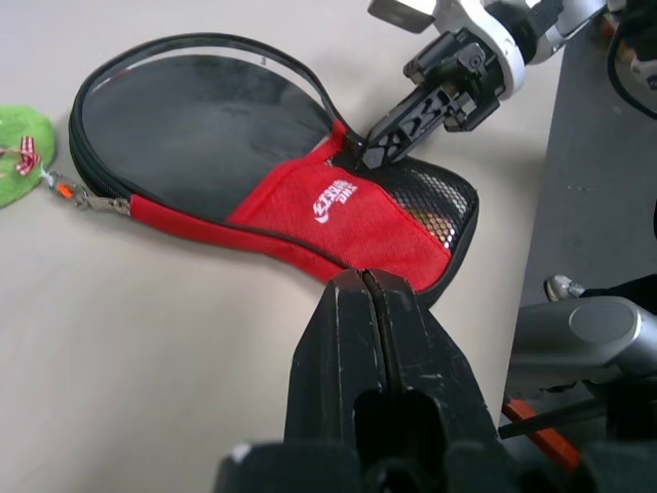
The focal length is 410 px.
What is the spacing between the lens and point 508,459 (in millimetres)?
54

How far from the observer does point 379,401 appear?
0.059 m

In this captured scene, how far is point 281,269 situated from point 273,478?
18.6 centimetres

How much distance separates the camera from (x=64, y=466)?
16.1cm

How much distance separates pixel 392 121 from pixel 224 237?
12.4 centimetres

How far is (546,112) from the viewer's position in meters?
0.372

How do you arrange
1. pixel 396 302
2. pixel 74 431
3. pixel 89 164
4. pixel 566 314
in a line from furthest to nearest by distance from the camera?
pixel 566 314, pixel 89 164, pixel 74 431, pixel 396 302

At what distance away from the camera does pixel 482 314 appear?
233 millimetres

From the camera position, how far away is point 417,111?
25.2cm

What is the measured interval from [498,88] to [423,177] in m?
0.070

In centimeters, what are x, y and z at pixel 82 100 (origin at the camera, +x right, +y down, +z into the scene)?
(-15.6, -9.2, 25.4)

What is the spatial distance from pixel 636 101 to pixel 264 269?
308 millimetres

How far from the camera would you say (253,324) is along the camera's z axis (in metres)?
0.208

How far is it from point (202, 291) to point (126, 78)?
17.0 centimetres

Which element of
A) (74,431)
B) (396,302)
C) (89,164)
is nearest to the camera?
(396,302)

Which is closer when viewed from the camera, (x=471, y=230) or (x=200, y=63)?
(x=471, y=230)

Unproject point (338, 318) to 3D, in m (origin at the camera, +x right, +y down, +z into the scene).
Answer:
(0.001, 0.012, 0.069)

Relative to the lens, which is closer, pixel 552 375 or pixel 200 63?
pixel 200 63

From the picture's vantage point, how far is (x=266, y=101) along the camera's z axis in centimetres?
29.9

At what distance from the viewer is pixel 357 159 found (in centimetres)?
26.8

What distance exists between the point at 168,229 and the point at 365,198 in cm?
11.2

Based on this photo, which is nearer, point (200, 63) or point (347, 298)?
point (347, 298)

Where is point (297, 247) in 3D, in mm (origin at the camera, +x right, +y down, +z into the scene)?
(-18, 0, 222)
